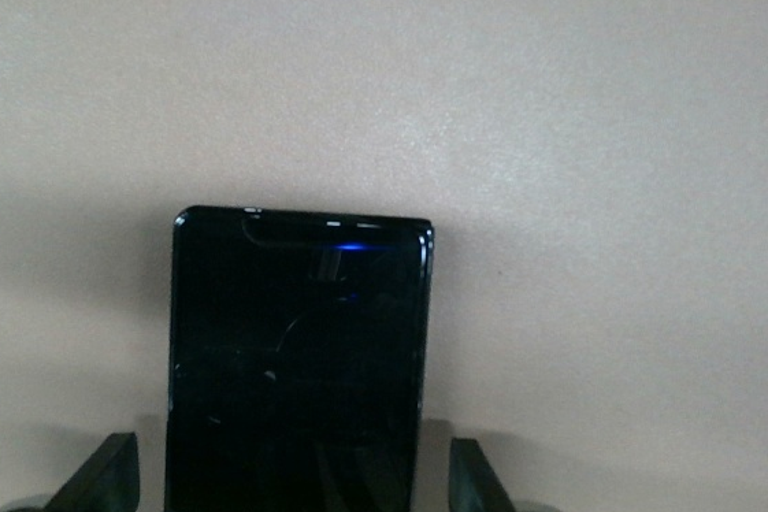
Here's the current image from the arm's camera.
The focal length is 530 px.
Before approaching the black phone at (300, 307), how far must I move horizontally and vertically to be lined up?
Right 0.1 inches, up 1.9 inches.
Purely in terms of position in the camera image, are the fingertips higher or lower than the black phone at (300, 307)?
Lower.
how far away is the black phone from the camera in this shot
5.4 inches.
